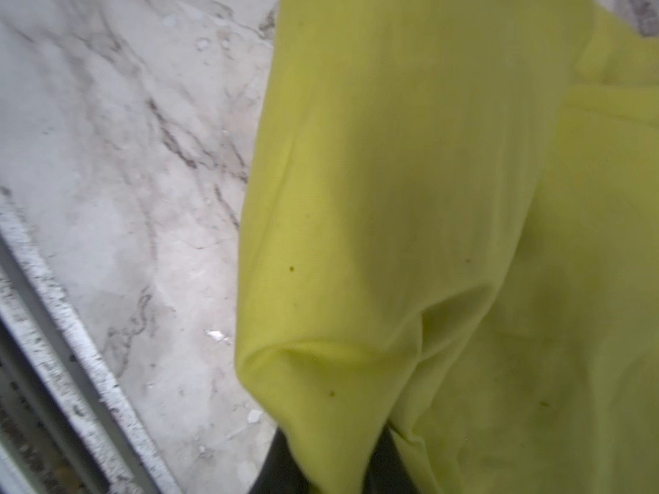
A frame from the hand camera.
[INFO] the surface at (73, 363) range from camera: 13.0 cm.
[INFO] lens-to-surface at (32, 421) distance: 13.1 cm.
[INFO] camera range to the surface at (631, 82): 14.5 cm.
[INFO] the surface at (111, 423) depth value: 13.7 cm.
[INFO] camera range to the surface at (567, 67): 13.8 cm.
